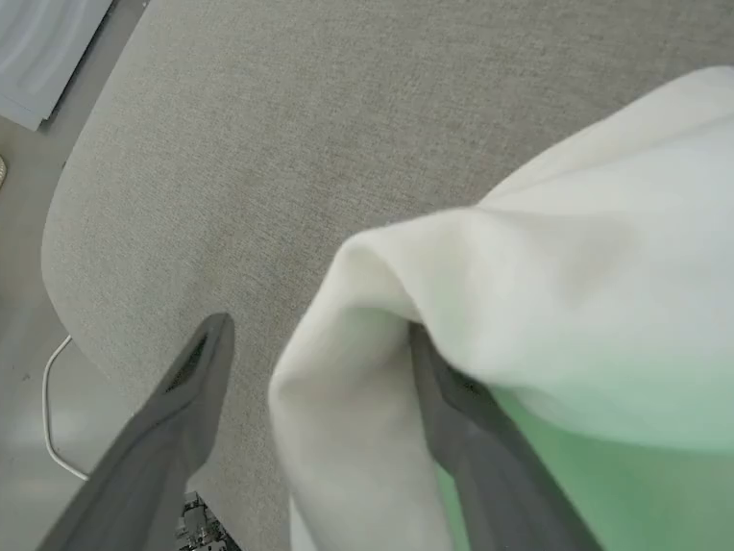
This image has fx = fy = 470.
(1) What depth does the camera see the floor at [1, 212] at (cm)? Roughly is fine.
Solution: Approx. 120 cm
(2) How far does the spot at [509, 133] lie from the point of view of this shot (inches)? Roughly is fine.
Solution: Approx. 7 in
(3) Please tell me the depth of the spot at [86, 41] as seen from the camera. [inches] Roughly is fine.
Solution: Approx. 47 in
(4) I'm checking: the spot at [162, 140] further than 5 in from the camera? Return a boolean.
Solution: True
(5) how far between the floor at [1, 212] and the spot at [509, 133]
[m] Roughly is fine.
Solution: Approx. 1.47 m
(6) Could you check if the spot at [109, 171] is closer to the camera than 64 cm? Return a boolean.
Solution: True
